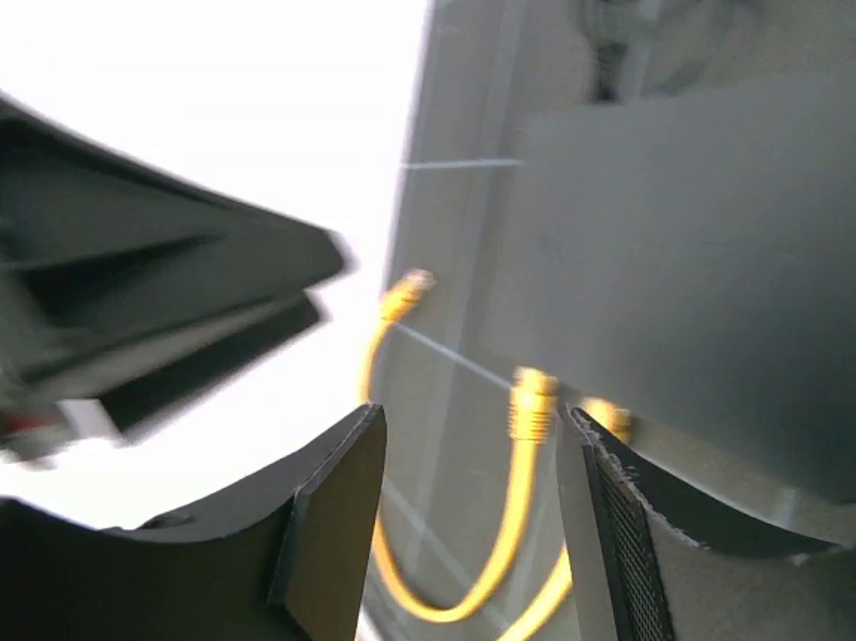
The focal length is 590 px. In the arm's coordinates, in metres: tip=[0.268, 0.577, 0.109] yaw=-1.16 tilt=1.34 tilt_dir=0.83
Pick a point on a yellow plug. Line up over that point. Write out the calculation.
Yellow plug: at (533, 390)
Where the gripper would land: (698, 441)
Error right in the picture ≈ -0.070 m
Error up in the picture ≈ 0.025 m
Picture right, in the arm's axes = (cos(yaw), sin(yaw)) = (cos(-1.16), sin(-1.16)) = (0.399, -0.917)
Picture up, in the arm's axes = (-sin(yaw), cos(yaw)) = (0.917, 0.399)
Move = error right × picture right + error up × picture up = -0.070 × (0.399, -0.917) + 0.025 × (0.917, 0.399) = (-0.005, 0.074) m
Target = tip + move = (0.268, 0.577) + (-0.005, 0.074) = (0.263, 0.651) m
Distance to move = √((-0.005)² + 0.074²) = 0.074 m
Already lined up (within 0.02 m)? 0.074 ≥ 0.02, so no
